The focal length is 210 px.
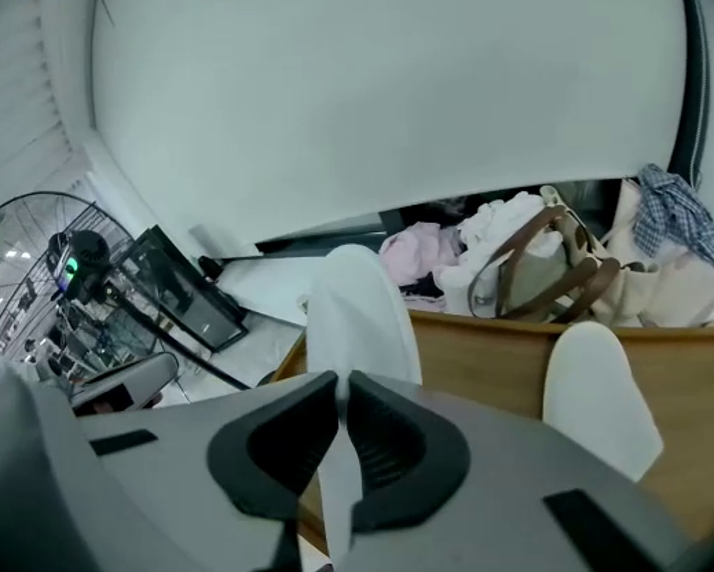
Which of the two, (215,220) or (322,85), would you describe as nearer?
(322,85)

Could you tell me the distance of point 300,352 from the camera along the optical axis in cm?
30.1

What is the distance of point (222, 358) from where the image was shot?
139.5 centimetres

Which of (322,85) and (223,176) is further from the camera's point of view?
(223,176)

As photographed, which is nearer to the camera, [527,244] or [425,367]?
[425,367]

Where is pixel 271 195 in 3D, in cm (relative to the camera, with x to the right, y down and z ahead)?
(-32.0, -33.8, 70.1)

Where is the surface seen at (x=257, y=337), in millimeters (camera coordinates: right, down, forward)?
(-713, 382, 1398)

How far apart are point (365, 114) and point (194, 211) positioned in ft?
3.777

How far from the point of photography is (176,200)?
3.138ft

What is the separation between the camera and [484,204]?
1.583 ft

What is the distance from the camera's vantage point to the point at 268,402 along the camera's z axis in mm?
72

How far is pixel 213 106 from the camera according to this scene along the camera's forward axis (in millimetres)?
457

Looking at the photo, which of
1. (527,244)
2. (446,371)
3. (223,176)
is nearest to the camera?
(446,371)

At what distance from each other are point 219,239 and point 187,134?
70.4cm

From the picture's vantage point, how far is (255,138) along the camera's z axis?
52.5 cm

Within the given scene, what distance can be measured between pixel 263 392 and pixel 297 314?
104.4 cm

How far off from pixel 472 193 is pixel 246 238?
3.310 feet

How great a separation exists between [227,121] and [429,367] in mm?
857

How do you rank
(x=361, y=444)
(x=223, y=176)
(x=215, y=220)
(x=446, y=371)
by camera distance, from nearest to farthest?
(x=361, y=444), (x=446, y=371), (x=223, y=176), (x=215, y=220)

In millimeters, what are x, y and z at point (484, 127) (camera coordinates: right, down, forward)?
(284, -340, 342)

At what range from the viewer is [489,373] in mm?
197

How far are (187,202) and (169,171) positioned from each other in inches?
8.73

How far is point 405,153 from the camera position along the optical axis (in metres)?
0.454
